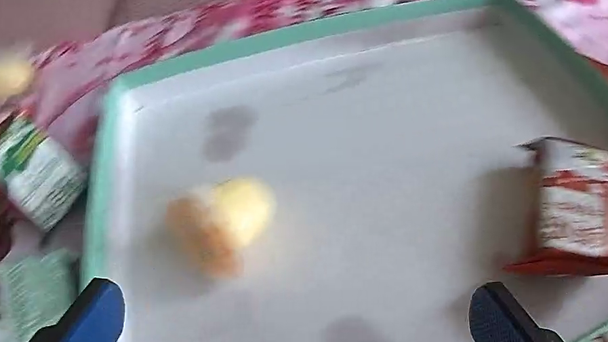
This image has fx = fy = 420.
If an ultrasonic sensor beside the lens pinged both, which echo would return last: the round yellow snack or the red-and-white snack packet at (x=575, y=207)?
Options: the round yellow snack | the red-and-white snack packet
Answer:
the round yellow snack
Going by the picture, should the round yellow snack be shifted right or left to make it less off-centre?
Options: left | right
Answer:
right
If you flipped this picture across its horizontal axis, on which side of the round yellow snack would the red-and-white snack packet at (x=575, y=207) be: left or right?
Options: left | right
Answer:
right
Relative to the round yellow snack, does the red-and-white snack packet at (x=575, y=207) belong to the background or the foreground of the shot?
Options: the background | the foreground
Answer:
the foreground
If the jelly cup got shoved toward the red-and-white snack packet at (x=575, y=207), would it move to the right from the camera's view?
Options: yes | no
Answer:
yes
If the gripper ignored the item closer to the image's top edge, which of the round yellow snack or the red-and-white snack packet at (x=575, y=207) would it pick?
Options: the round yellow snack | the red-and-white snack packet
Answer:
the red-and-white snack packet
